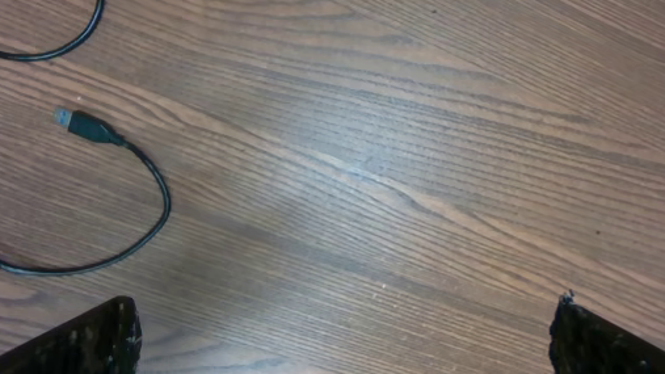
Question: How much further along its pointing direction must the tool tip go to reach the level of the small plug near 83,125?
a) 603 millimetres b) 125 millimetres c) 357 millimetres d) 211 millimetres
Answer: d) 211 millimetres

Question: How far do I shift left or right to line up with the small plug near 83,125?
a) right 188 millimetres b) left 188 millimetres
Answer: b) left 188 millimetres

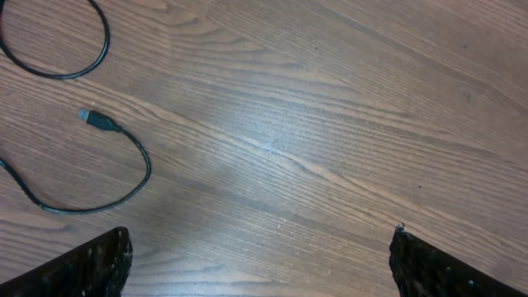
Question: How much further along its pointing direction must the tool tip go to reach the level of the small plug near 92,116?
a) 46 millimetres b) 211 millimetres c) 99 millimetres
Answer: b) 211 millimetres

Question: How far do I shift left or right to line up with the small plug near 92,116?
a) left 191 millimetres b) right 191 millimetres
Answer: a) left 191 millimetres

